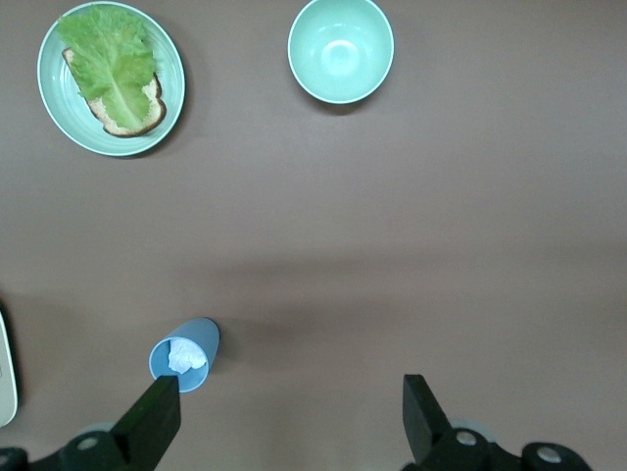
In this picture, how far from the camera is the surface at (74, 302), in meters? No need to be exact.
Looks like 0.59 m.
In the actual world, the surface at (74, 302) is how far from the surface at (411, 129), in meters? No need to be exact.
Best guess: 0.58 m.
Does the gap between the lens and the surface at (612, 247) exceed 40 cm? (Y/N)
Y
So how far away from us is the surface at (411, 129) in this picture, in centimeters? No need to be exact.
It's 55 cm away.
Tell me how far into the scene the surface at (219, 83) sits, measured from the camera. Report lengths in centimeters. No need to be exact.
Maybe 54 cm.
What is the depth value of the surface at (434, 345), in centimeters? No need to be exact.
61 cm or so.
